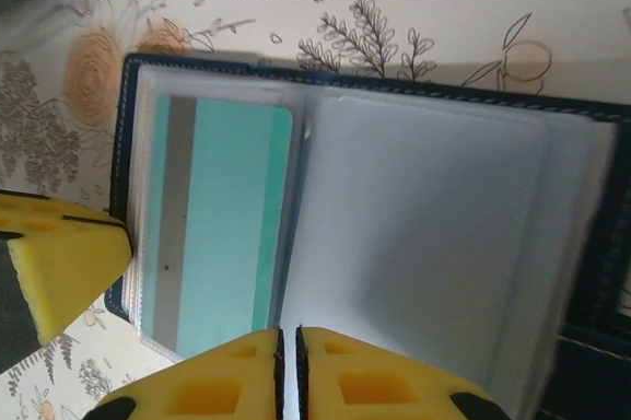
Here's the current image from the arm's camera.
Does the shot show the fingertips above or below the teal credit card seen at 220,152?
Below.
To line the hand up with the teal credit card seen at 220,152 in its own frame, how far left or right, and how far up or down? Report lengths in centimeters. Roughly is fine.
Left: 2 centimeters, then up: 3 centimeters.
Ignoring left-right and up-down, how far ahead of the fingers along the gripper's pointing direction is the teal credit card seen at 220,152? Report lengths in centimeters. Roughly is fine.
Around 5 centimeters.
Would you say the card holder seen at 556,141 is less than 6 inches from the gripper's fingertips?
Yes.
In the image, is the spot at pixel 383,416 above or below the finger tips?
Below.
